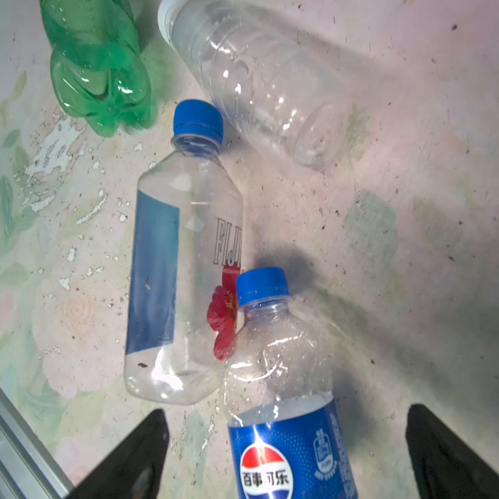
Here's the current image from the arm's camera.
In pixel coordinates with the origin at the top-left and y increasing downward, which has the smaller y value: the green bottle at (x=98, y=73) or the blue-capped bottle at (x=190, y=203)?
The green bottle
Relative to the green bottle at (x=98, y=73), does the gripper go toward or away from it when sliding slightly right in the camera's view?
Away from
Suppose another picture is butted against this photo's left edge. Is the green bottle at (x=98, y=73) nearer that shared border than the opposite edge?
Yes
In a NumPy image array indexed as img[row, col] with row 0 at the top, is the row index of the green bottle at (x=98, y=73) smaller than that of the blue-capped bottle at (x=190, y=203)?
Yes
